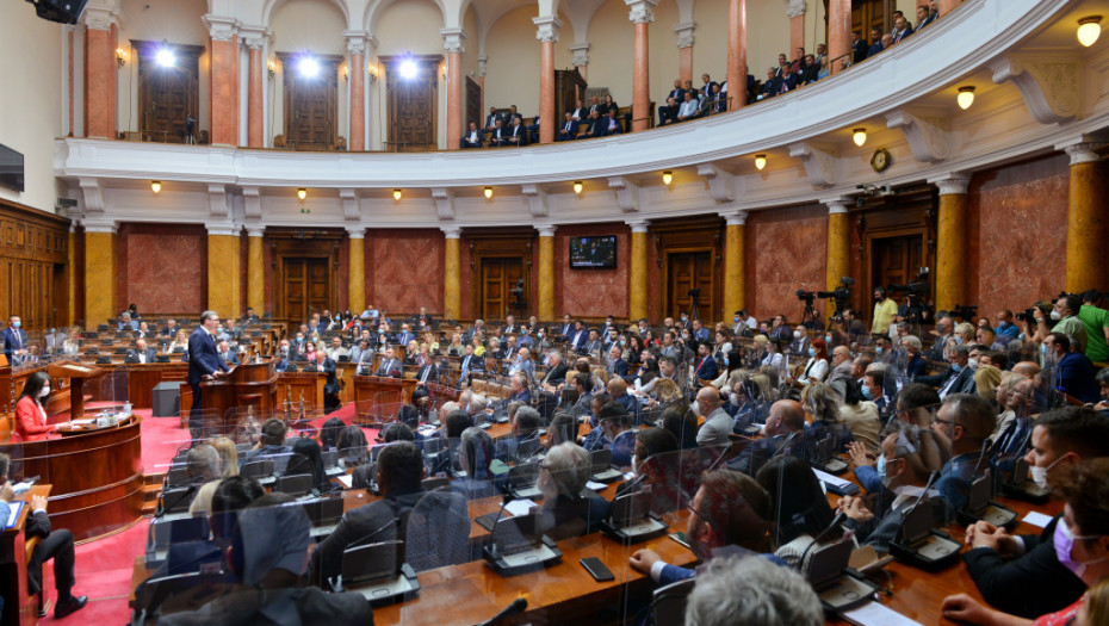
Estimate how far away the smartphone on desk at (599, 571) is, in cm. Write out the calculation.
Edge pixels: (585, 557), (609, 582)
Actual size ≈ 14.7 cm
Size in the image = √((609 − 585)² + (582 − 557)²) = 35 px
Focal length ≈ 670 px
Distance from the camera = focal length × actual size ÷ size in the image = 670 × 14.7 ÷ 35 = 281.4 cm
